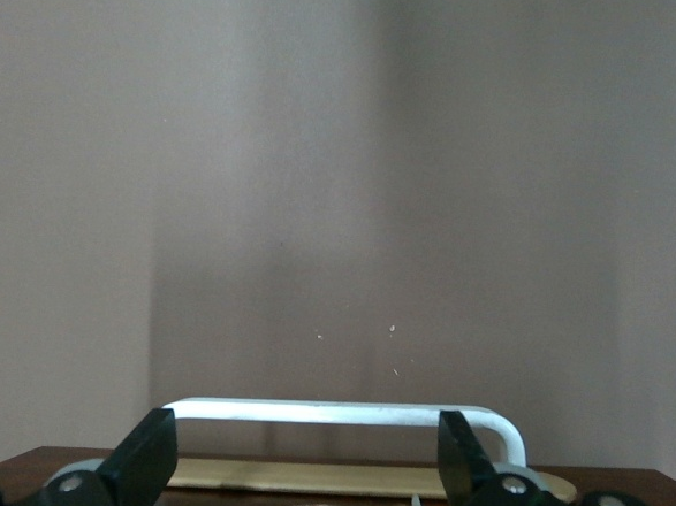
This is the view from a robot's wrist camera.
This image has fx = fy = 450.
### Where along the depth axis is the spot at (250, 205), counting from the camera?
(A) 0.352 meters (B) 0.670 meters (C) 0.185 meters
(A)

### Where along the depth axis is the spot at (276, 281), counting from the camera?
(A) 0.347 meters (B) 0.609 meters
(A)

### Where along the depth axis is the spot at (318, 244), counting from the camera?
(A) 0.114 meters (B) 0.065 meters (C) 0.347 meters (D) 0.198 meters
(C)

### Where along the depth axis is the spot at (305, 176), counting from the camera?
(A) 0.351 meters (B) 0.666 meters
(A)

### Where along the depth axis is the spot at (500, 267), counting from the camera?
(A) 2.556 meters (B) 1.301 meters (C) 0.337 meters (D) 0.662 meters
(C)

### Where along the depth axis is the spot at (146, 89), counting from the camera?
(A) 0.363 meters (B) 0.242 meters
(A)

